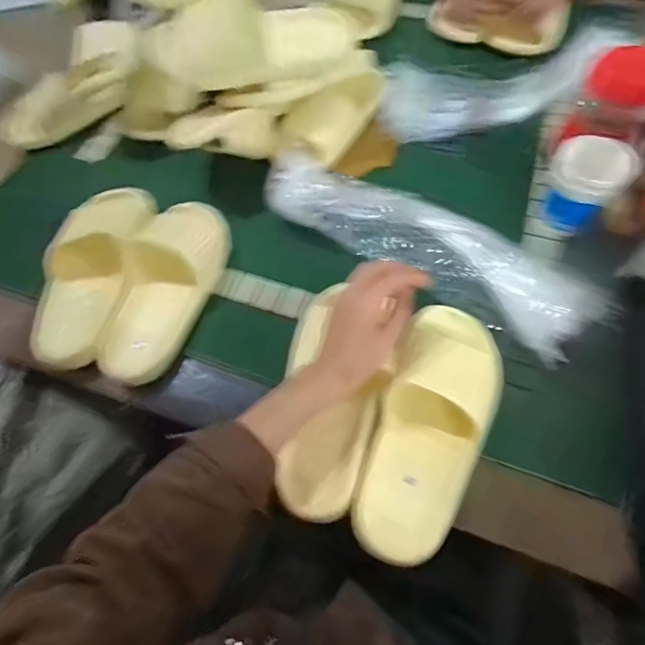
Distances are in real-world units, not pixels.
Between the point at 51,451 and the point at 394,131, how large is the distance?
2.113ft

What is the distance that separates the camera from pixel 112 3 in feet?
2.593

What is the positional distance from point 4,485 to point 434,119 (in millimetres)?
762

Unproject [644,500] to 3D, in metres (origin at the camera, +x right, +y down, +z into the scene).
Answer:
(0.290, 0.160, 0.382)

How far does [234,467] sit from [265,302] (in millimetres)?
216

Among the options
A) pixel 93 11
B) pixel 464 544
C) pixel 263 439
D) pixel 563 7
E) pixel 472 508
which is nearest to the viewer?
pixel 263 439

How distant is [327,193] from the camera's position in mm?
542

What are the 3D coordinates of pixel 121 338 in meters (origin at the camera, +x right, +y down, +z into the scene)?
(-0.229, 0.018, 0.482)

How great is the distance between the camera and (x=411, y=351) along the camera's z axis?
43.2cm

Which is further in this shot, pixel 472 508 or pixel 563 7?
pixel 563 7

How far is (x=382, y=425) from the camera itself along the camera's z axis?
41.1cm

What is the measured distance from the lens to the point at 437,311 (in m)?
0.470

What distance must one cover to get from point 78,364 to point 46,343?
1.63 inches

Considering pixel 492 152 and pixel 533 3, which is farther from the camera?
pixel 533 3

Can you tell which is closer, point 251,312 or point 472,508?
point 472,508

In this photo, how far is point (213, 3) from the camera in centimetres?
69.4

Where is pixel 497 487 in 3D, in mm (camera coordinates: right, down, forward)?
(171, 161, 414)

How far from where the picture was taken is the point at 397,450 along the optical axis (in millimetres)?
406

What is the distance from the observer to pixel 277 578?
1.549 feet

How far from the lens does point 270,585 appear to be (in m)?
0.468

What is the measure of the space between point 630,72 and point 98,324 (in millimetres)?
689

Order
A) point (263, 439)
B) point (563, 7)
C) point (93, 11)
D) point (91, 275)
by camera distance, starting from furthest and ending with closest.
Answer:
1. point (93, 11)
2. point (563, 7)
3. point (91, 275)
4. point (263, 439)

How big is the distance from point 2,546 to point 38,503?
0.151 ft
